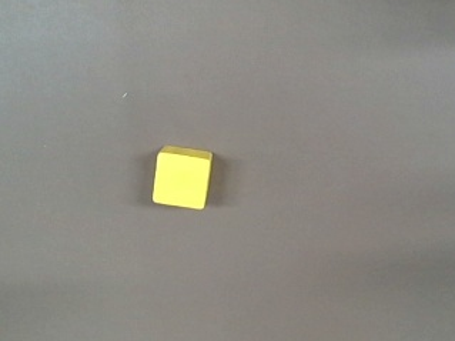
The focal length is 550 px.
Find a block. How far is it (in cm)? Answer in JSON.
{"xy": [184, 169], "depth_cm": 52.3}
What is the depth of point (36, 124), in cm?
56.0
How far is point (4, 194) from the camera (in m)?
0.575
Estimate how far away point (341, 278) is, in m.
0.594
